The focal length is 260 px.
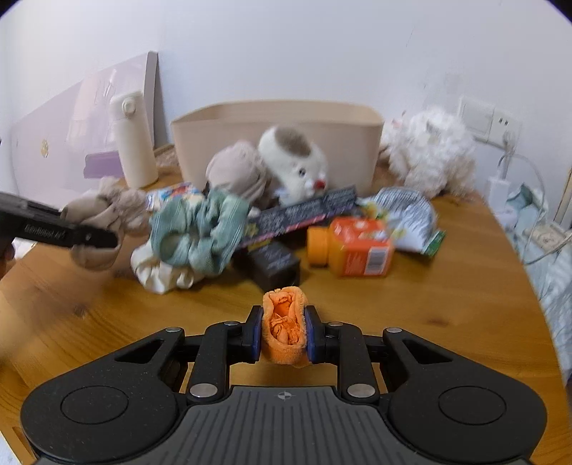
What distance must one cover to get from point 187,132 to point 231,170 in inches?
4.40

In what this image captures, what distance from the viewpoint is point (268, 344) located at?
0.355 ft

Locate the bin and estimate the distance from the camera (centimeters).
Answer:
(351, 149), 29.8 centimeters

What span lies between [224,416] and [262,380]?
13.9cm

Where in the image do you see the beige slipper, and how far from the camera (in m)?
(103, 218), 0.223 m

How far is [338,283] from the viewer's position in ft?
0.81

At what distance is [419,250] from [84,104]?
3.646ft

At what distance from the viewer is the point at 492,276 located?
24.3cm

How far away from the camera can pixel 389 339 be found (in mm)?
84

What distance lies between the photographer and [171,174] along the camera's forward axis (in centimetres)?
48.8

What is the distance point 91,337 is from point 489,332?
14.61 inches

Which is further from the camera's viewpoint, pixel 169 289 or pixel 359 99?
pixel 359 99

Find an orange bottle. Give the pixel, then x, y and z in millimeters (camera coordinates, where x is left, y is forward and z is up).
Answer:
(352, 247), at (-62, 235, 4)

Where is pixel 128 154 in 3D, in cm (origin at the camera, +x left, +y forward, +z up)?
(27.7, 40.1, 17.3)

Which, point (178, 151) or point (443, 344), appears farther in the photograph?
point (178, 151)

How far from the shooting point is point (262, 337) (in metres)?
0.11

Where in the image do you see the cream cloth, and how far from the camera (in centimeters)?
[160, 274], 23.1 centimeters

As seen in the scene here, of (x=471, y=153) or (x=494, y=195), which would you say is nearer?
(x=471, y=153)

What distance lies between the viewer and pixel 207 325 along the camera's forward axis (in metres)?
0.21

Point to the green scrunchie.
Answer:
(198,233)

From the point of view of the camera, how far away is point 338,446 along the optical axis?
4.0 centimetres

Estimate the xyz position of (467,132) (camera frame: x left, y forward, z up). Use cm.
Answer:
(-29.1, 32.1, 18.8)

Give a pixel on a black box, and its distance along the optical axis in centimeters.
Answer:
(275, 265), 22.6 centimeters
